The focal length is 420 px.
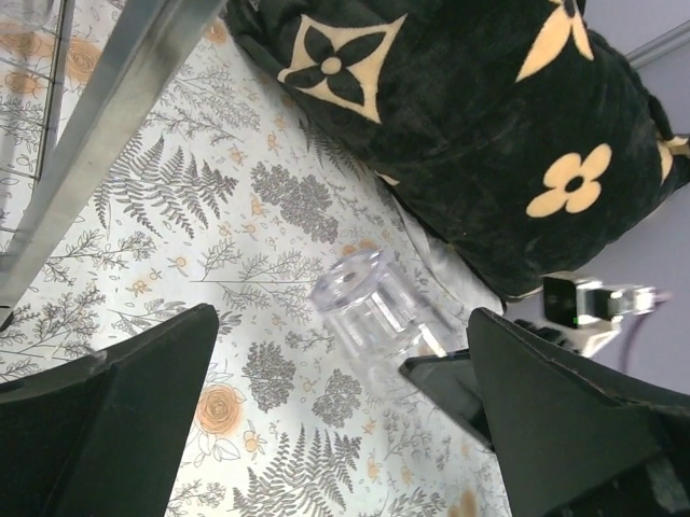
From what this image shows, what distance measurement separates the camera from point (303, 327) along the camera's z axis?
435 mm

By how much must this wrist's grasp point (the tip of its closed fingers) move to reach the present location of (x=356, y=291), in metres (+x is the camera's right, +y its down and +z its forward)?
(0.010, 0.000, 0.133)

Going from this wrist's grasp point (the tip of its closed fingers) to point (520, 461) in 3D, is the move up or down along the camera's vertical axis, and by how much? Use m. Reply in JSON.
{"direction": "down", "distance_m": 0.031}

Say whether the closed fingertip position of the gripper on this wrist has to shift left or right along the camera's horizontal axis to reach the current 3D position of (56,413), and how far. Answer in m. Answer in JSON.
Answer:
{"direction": "left", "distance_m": 0.046}

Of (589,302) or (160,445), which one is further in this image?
(589,302)

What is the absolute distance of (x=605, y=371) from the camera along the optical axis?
0.089 metres

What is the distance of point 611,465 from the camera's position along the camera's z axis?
0.220 ft

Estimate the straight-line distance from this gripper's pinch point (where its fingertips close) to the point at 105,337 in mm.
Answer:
228

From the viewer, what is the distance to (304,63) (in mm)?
462

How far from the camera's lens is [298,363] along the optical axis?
1.362ft

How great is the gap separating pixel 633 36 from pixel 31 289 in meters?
0.919

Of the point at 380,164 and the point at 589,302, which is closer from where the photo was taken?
the point at 589,302

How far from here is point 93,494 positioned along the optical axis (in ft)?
0.267

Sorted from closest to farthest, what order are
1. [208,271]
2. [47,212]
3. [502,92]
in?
[47,212] → [208,271] → [502,92]

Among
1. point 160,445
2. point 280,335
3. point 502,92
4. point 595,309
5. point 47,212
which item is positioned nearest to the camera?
point 160,445

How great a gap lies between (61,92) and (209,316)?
29.7 centimetres

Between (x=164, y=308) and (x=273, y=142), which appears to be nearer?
(x=164, y=308)

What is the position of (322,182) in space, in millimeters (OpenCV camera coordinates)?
(-31, -103, 532)

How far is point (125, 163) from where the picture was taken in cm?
34.9

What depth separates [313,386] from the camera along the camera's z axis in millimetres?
420

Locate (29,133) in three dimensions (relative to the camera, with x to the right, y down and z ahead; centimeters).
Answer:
(-23.2, -9.6, 30.2)

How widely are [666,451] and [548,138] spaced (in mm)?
506

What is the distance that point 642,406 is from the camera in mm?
64

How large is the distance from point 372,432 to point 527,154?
1.206 ft

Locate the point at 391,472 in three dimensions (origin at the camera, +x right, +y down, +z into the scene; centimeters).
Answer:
(4.9, 23.1, 46.3)

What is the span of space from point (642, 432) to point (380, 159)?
1.574 ft

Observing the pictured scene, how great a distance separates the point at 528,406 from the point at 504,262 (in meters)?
0.581
